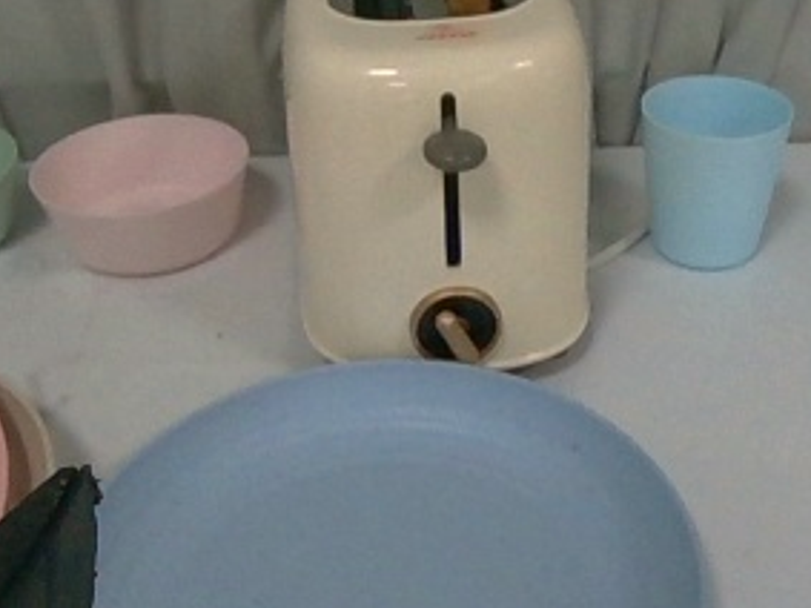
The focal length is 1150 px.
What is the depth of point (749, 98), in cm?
61.7
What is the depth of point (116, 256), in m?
0.60
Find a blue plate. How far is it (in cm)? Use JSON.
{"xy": [402, 589], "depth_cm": 41.6}
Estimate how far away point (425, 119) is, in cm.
44.8
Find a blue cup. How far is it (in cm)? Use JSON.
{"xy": [732, 173], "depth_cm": 56.9}
